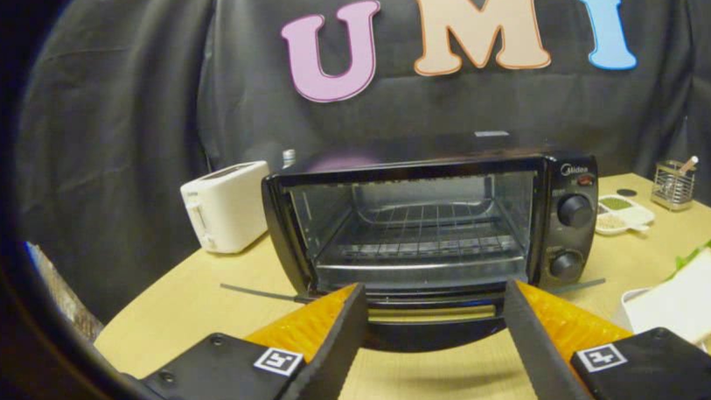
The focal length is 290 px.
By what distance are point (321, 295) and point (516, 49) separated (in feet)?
2.427

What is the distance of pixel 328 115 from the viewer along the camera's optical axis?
758 mm

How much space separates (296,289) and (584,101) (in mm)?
817

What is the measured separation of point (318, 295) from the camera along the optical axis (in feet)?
1.064

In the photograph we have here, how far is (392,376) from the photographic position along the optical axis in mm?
228

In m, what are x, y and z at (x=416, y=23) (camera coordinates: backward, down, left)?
(-0.582, -0.508, -0.120)

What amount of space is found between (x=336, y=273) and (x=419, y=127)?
20.30 inches

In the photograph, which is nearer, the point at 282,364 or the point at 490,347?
the point at 282,364

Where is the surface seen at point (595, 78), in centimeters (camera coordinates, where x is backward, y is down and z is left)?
(-50.0, -37.9, -61.9)

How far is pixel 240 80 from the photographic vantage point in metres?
0.789

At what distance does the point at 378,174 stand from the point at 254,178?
0.428 m

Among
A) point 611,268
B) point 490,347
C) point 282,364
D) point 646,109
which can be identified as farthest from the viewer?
point 646,109

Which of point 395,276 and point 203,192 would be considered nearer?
point 395,276

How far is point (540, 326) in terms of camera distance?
0.269 ft

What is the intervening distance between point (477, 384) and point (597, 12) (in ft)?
3.244

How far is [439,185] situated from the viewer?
1.511 ft

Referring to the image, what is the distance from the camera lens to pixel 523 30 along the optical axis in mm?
511

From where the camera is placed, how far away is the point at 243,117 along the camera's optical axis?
0.827 metres

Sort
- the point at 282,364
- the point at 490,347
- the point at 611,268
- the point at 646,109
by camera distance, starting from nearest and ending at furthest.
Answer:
1. the point at 282,364
2. the point at 490,347
3. the point at 611,268
4. the point at 646,109

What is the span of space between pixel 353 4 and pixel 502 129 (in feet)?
1.882

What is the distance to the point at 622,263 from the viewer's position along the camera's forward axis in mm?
274

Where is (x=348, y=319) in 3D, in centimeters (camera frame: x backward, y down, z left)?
(-12.1, 6.2, 0.7)
